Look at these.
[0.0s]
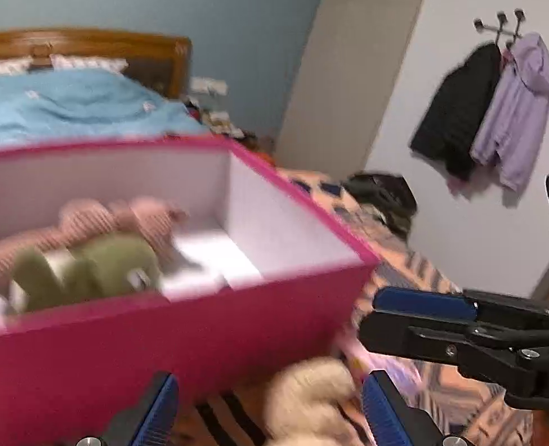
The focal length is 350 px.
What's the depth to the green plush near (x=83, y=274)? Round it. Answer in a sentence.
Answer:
From the viewpoint of this photo, the green plush near (x=83, y=274) is 21 centimetres away.
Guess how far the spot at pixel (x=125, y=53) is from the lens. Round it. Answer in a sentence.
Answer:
The range from the camera to the spot at pixel (x=125, y=53) is 172 centimetres.
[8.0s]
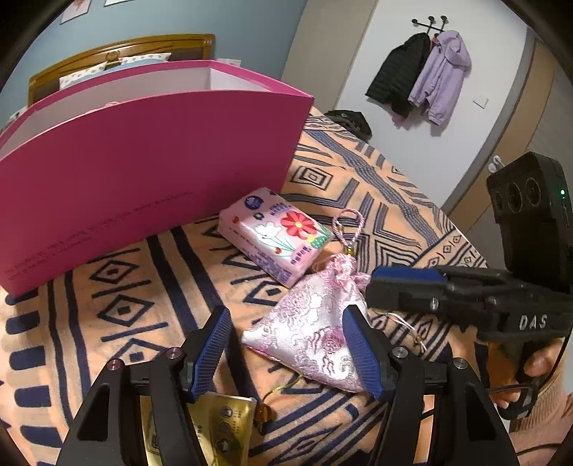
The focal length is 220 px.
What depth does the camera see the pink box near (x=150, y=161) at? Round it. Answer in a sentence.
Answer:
By my estimate, the pink box near (x=150, y=161) is 10 centimetres from the camera.
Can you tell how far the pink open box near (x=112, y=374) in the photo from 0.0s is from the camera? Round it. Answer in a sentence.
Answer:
The depth of the pink open box near (x=112, y=374) in the photo from 0.0s is 15 centimetres.
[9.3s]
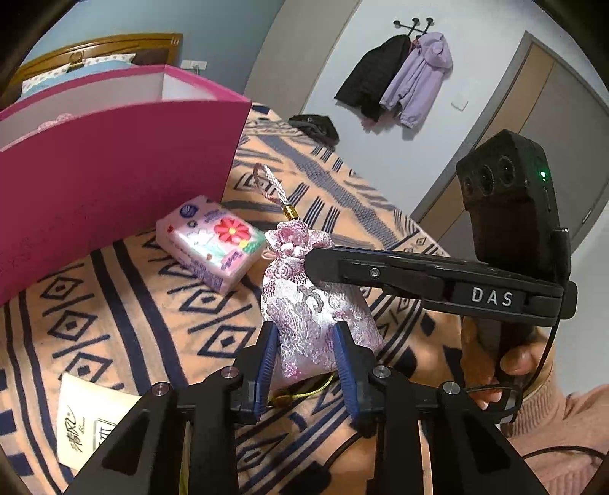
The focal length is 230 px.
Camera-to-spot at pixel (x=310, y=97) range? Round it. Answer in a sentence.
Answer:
From the viewpoint of this photo, the spot at pixel (x=310, y=97) is 144 centimetres away.
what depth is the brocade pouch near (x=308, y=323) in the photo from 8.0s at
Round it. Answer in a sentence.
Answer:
The range from the camera to the brocade pouch near (x=308, y=323) in the photo from 8.0s is 12 centimetres.
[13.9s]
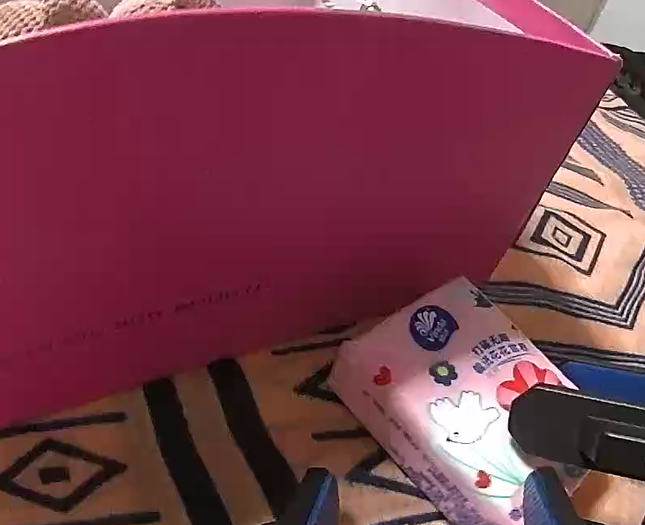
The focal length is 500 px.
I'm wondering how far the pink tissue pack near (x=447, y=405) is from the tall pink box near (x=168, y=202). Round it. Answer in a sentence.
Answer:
As the crow flies, the tall pink box near (x=168, y=202) to the pink tissue pack near (x=447, y=405) is 9 centimetres.
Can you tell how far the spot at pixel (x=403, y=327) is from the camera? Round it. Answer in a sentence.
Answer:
Relative to the camera, the spot at pixel (x=403, y=327) sits at a depth of 14 centimetres.
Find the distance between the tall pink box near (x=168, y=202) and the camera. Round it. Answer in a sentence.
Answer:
The tall pink box near (x=168, y=202) lies at roughly 10 centimetres from the camera.
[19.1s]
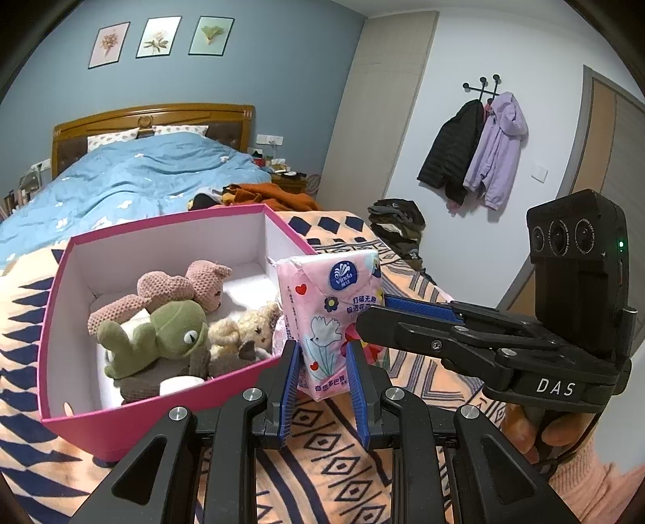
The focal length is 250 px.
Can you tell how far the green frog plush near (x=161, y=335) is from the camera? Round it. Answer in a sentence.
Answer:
The distance between the camera and the green frog plush near (x=161, y=335) comes out to 20 centimetres.
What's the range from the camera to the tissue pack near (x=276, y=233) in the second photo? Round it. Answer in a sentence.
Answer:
The camera sees the tissue pack near (x=276, y=233) in the second photo at a depth of 15 centimetres.
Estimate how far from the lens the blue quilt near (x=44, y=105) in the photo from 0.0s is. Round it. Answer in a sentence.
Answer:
By my estimate, the blue quilt near (x=44, y=105) in the photo from 0.0s is 115 centimetres from the camera.
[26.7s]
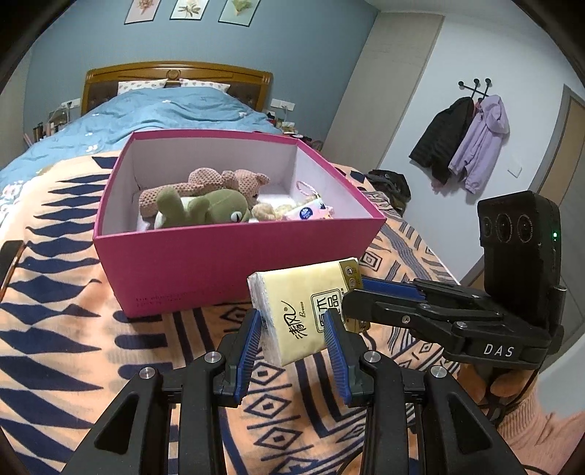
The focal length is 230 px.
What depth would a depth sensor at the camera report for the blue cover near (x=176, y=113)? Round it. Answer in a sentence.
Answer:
In this image, the depth of the blue cover near (x=176, y=113) is roughly 103 centimetres.
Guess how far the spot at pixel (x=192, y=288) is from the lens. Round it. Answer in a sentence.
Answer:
By my estimate, the spot at pixel (x=192, y=288) is 18 centimetres from the camera.
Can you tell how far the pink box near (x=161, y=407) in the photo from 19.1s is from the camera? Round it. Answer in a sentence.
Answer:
The pink box near (x=161, y=407) in the photo from 19.1s sits 11 centimetres from the camera.
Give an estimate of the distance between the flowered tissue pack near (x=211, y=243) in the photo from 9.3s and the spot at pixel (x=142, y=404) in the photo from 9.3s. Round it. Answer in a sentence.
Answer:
As the crow flies, the flowered tissue pack near (x=211, y=243) in the photo from 9.3s to the spot at pixel (x=142, y=404) in the photo from 9.3s is 11 centimetres.
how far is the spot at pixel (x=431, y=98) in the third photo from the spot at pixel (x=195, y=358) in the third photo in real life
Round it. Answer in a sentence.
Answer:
The spot at pixel (x=431, y=98) in the third photo lies at a distance from the spot at pixel (x=195, y=358) in the third photo of about 152 centimetres.
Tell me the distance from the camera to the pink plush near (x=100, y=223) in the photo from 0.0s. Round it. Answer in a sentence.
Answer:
Along the camera's viewing axis, the pink plush near (x=100, y=223) in the photo from 0.0s is 26 centimetres out.
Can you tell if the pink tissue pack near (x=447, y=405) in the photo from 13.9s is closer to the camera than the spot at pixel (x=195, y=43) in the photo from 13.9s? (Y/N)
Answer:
N
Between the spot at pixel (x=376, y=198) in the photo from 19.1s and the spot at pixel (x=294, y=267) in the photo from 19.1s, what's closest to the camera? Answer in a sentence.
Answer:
Between the spot at pixel (x=376, y=198) in the photo from 19.1s and the spot at pixel (x=294, y=267) in the photo from 19.1s, the one that comes first in depth is the spot at pixel (x=294, y=267) in the photo from 19.1s.
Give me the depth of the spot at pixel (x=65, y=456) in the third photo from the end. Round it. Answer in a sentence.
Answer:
The spot at pixel (x=65, y=456) in the third photo from the end has a depth from the camera of 12 centimetres.
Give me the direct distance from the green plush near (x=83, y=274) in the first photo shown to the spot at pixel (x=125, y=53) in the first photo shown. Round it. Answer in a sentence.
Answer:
The 3D distance between the green plush near (x=83, y=274) in the first photo shown and the spot at pixel (x=125, y=53) in the first photo shown comes to 197 centimetres.
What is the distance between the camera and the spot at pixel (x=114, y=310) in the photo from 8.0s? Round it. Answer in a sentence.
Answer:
The distance between the lens and the spot at pixel (x=114, y=310) in the photo from 8.0s is 11 centimetres.
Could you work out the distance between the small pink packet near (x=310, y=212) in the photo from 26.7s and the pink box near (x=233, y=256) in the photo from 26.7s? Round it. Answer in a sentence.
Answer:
The segment joining the small pink packet near (x=310, y=212) in the photo from 26.7s and the pink box near (x=233, y=256) in the photo from 26.7s has a length of 12 centimetres.
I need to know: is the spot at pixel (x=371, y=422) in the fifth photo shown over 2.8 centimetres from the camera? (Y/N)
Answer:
Y
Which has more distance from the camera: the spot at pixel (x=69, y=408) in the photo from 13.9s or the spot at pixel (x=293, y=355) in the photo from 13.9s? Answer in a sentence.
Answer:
Of the spot at pixel (x=293, y=355) in the photo from 13.9s and the spot at pixel (x=69, y=408) in the photo from 13.9s, the more remote from the camera is the spot at pixel (x=293, y=355) in the photo from 13.9s.
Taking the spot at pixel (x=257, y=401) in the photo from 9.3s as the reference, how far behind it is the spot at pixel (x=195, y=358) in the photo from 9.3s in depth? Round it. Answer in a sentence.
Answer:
From the viewpoint, the spot at pixel (x=195, y=358) in the photo from 9.3s is farther than the spot at pixel (x=257, y=401) in the photo from 9.3s by approximately 5 centimetres.
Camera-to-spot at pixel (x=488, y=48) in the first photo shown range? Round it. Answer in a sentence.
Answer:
The depth at the spot at pixel (x=488, y=48) in the first photo shown is 123 centimetres.
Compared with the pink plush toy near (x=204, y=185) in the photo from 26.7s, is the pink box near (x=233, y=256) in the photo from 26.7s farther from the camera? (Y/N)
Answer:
N
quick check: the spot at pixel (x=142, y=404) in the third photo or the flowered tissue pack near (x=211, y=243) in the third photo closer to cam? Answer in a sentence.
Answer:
When the spot at pixel (x=142, y=404) in the third photo and the flowered tissue pack near (x=211, y=243) in the third photo are compared by distance to the camera, the closer is the spot at pixel (x=142, y=404) in the third photo.
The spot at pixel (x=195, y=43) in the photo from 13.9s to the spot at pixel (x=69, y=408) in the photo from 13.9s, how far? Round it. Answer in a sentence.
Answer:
Taking depth into account, the spot at pixel (x=195, y=43) in the photo from 13.9s and the spot at pixel (x=69, y=408) in the photo from 13.9s are 11 centimetres apart.
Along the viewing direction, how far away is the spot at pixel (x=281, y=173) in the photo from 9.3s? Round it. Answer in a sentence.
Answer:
The spot at pixel (x=281, y=173) in the photo from 9.3s lies at roughly 30 centimetres from the camera.
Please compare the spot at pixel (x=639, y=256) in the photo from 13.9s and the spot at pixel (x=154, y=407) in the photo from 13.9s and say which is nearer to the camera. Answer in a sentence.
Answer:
Looking at the spot at pixel (x=639, y=256) in the photo from 13.9s and the spot at pixel (x=154, y=407) in the photo from 13.9s, what sits nearer the lens is the spot at pixel (x=154, y=407) in the photo from 13.9s.
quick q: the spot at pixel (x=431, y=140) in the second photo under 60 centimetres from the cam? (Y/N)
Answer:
N
